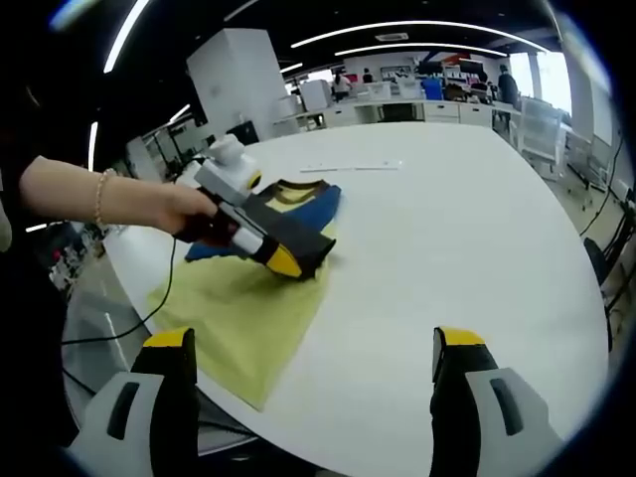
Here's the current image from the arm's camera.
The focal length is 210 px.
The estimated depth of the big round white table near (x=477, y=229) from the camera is 26 cm.
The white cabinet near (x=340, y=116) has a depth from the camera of 216 cm.
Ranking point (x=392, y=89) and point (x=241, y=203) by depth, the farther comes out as point (x=392, y=89).
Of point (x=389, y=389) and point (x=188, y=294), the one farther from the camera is point (x=188, y=294).
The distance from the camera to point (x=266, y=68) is 249 cm.
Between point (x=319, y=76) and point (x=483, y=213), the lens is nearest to point (x=483, y=213).
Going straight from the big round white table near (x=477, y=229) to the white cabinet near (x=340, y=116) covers 237 cm.
